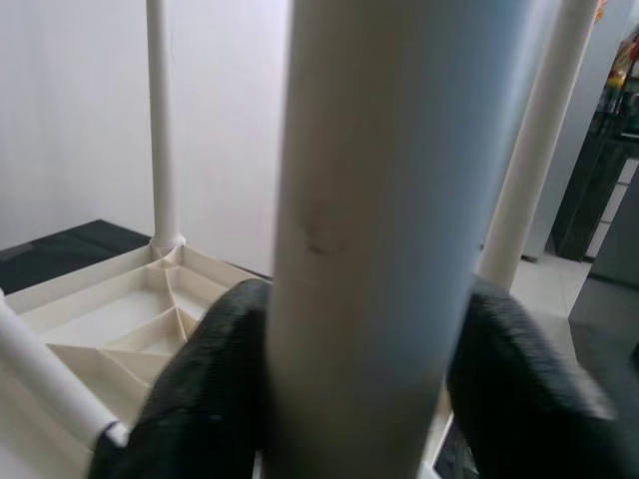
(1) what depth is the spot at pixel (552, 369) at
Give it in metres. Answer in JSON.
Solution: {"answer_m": 0.060}
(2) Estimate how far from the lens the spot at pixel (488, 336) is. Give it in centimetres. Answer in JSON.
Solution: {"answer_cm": 6.9}
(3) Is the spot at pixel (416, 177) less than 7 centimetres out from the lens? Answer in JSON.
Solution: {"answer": true}
